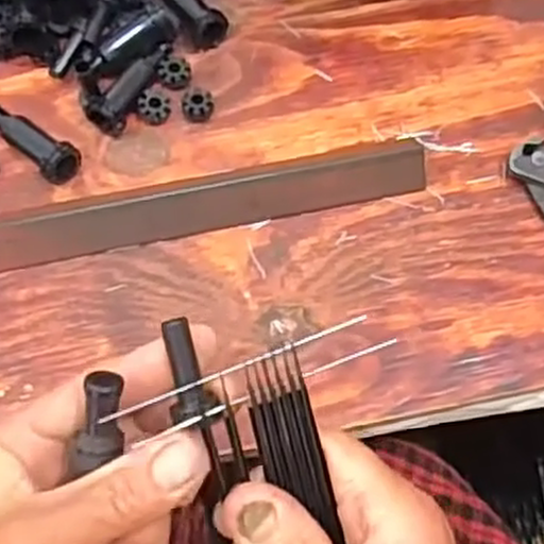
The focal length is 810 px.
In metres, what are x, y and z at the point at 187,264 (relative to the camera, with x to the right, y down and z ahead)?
(-0.046, -0.005, 0.448)

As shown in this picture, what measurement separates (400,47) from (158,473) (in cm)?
33.9

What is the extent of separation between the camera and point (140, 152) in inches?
18.65

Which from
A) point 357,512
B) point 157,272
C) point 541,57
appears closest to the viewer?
point 357,512

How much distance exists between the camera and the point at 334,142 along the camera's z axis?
1.557ft

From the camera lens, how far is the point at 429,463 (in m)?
0.536

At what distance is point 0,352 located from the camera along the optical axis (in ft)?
1.412

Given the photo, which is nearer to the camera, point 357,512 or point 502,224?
point 357,512

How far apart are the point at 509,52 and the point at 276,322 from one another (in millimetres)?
231

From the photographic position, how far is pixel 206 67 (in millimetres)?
494

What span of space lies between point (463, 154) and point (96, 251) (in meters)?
0.220

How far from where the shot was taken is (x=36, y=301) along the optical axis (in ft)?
1.447

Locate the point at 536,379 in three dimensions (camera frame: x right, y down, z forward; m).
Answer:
(0.140, 0.057, 0.429)

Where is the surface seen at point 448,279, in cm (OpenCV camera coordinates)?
(9.8, 0.4, 44.4)

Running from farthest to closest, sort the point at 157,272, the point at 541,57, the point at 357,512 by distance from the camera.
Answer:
the point at 541,57, the point at 157,272, the point at 357,512

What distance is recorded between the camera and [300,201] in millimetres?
452

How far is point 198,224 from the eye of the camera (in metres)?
0.453

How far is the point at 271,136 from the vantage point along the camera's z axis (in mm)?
477

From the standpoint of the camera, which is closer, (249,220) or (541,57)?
(249,220)

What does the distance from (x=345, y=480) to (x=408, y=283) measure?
0.604ft

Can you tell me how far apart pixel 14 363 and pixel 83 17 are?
21.4 centimetres

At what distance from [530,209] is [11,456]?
312 mm

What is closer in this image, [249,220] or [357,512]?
[357,512]
